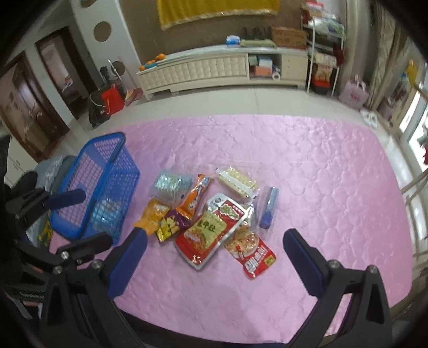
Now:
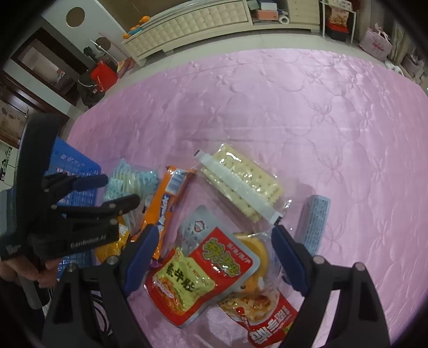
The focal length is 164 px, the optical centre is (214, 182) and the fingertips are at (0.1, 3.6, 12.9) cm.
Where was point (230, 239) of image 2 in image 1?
[234, 204]
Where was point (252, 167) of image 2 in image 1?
[244, 177]
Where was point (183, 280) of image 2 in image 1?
[209, 226]
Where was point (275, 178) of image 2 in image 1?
[254, 181]
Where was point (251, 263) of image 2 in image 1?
[243, 213]
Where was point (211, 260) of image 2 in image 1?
[225, 213]
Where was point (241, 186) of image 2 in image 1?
[239, 184]
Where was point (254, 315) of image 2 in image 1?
[246, 249]
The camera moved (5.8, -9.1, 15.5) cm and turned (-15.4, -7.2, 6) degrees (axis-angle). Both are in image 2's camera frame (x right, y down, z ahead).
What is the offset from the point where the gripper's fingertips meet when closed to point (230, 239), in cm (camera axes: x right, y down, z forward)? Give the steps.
Same point in image 1: (234, 204)
Lens distortion: small
With the camera's turn undone = (234, 204) rotated by (15.4, 7.2, -6) degrees = (255, 156)
Disparity in y = 156 - 239 = -83 px
Pixels from centre = 156 - 182 = -26 px
Depth = (focal length * move down - pixels from centre * move ahead) / disparity = (164 * (-9.1) - (-26) * 15.5) / (-83) = (-1492.4 - (-403)) / (-83) = -1089.4 / (-83) = 13.1 cm
Right of the camera: about 1.3 cm
Down from the camera: about 4.8 cm
Offset = (right, down, depth) - fingertips = (1.3, 4.8, 13.1) - (0.1, 3.6, 12.9) = (1.2, 1.2, 0.2) cm
If I closed now, would that point be between the fingertips? maybe
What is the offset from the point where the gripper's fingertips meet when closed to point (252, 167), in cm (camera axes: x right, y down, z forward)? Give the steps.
Same point in image 1: (244, 177)
Lens distortion: small
With the camera's turn undone = (244, 177) rotated by (15.4, 7.2, -6) degrees = (265, 126)
Disparity in y = 126 - 167 = -41 px
Pixels from centre = 126 - 182 = -56 px
Depth = (focal length * move down - pixels from centre * move ahead) / disparity = (164 * (-9.1) - (-56) * 15.5) / (-41) = (-1492.4 - (-868)) / (-41) = -624.4 / (-41) = 15.2 cm
Right of the camera = (x - centre x) * depth / focal length = (252 - 214) * 15.2 / 164 = 3.5 cm
Down from the camera = (y - centre y) * depth / focal length = (167 - 182) * 15.2 / 164 = -1.4 cm
Offset = (right, down, depth) - fingertips = (3.5, -1.4, 15.2) - (0.1, 3.6, 12.9) = (3.4, -5.0, 2.3) cm
If I closed now, would that point be between the fingertips? no
